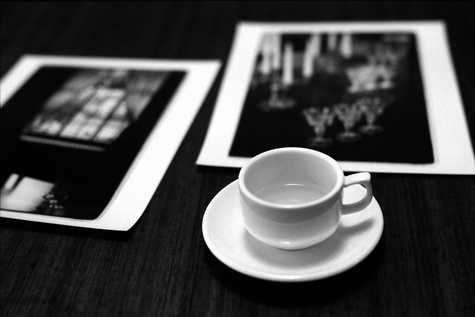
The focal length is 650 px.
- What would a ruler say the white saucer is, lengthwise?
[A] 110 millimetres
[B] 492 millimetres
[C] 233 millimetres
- [A] 110 millimetres
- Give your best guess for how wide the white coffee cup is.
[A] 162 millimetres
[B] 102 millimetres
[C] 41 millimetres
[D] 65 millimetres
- [D] 65 millimetres
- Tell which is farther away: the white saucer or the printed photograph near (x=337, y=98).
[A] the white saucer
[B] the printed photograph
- [B] the printed photograph
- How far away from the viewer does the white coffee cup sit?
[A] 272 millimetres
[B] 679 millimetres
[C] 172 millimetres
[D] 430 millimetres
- [D] 430 millimetres
